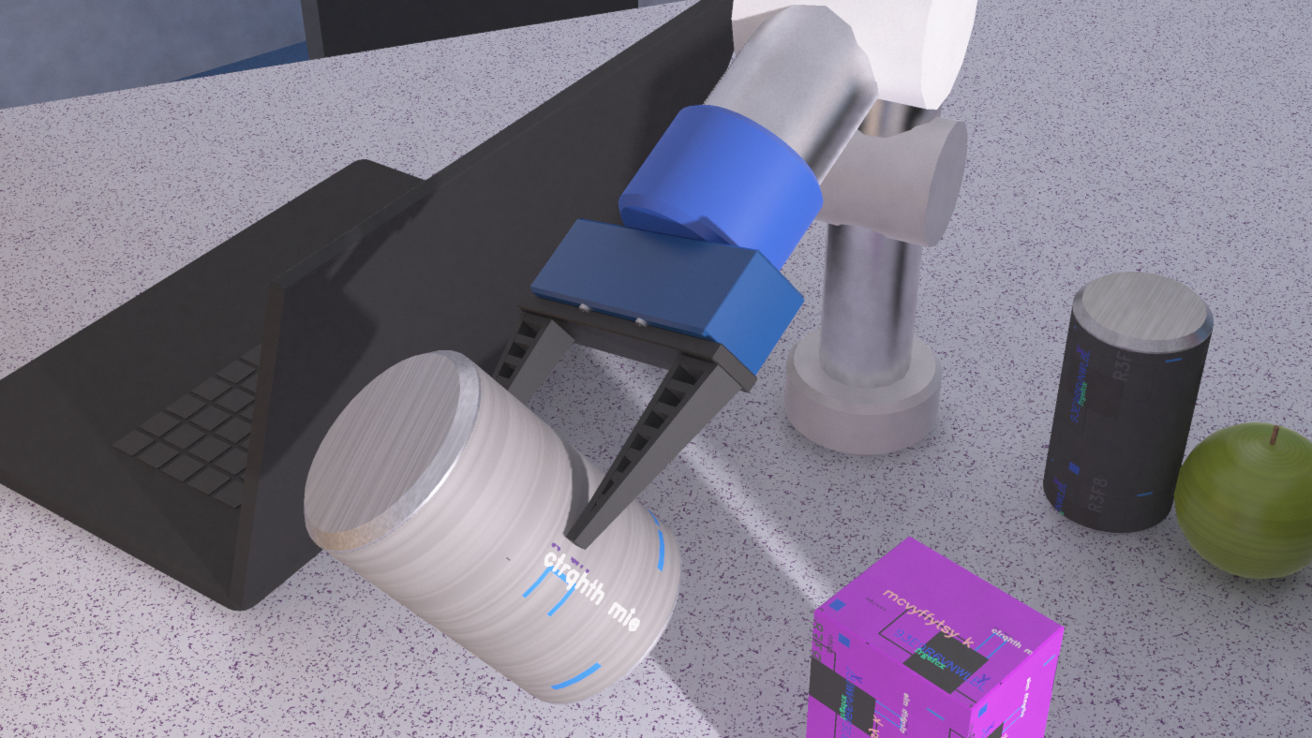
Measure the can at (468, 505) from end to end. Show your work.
Actual size ≈ 12.6 cm
Endpoints: (340, 415), (658, 638)
Apparent size = √((658 - 340)² + (638 - 415)²) = 388 px
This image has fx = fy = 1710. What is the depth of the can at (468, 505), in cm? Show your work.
Depth = focal length × actual size / apparent size = 1710 × 12.6 / 388 = 55.5 cm
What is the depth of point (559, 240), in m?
0.882
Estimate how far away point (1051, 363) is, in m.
0.984
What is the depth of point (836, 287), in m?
0.882
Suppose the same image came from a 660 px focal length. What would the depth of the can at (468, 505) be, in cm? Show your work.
Depth = focal length × actual size / apparent size = 660 × 12.6 / 388 = 21.4 cm
